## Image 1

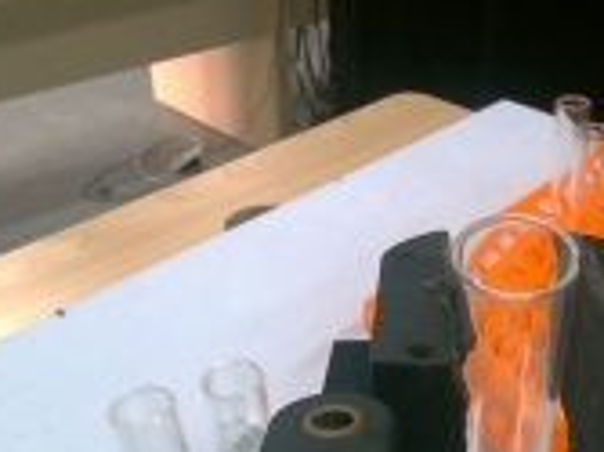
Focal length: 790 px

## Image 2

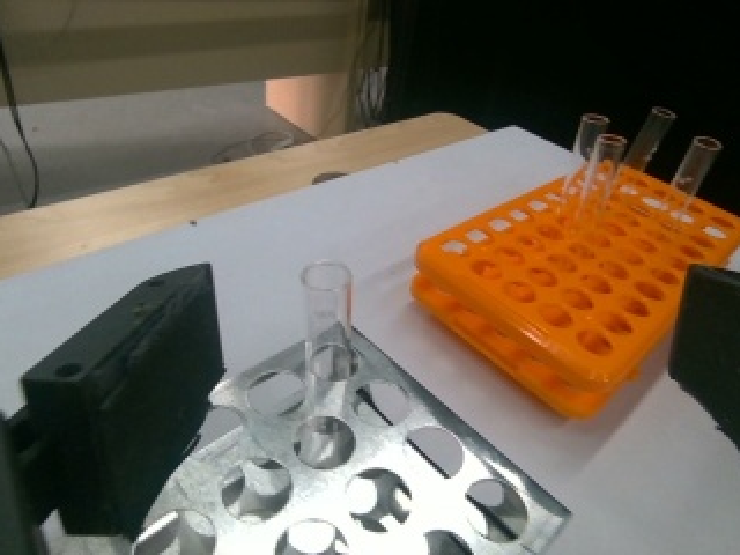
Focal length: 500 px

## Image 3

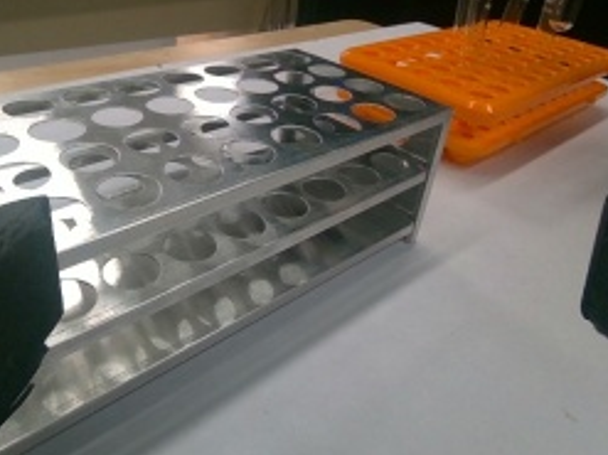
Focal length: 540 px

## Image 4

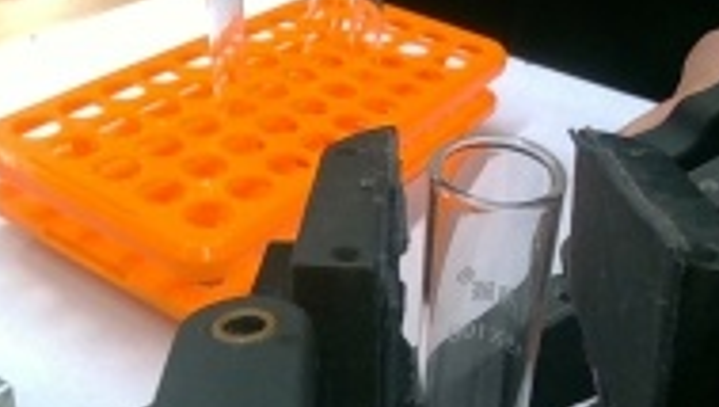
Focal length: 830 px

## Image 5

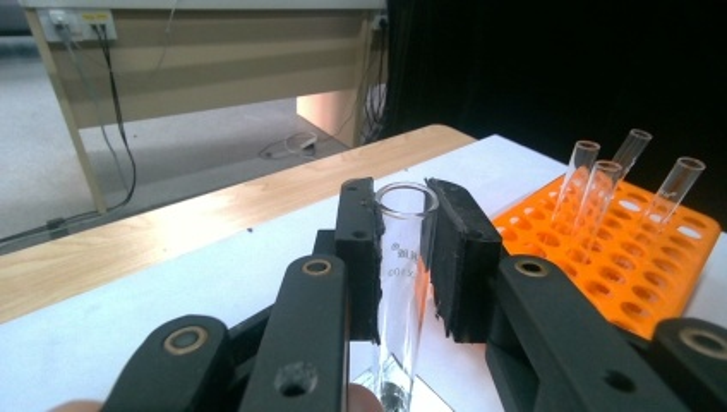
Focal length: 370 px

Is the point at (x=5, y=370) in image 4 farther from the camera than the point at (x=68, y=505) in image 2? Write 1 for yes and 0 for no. 1
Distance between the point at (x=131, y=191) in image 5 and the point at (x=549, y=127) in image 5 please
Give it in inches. 60.4 inches
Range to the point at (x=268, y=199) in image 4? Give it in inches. 11.9 inches
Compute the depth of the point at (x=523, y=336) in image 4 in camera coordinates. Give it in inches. 4.3 inches
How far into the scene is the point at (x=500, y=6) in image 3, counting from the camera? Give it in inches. 49.1 inches
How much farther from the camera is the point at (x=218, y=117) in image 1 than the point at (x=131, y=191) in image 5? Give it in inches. 28.0 inches
